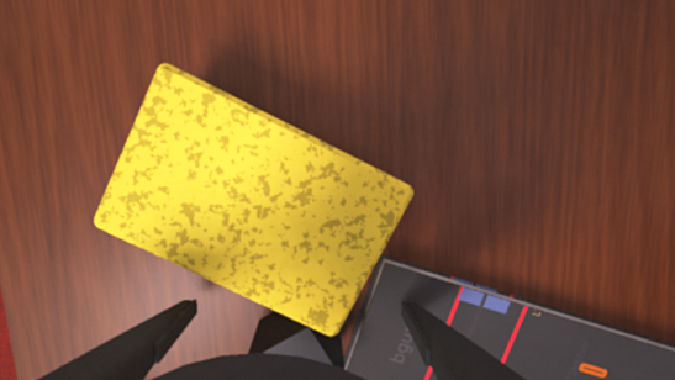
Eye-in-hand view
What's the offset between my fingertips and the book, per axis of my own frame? 11.8 cm right, then 2.4 cm down, then 0.2 cm forward
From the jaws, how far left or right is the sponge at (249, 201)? 1.6 cm left
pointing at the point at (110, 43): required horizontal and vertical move 8.5 cm left, then 12.0 cm up
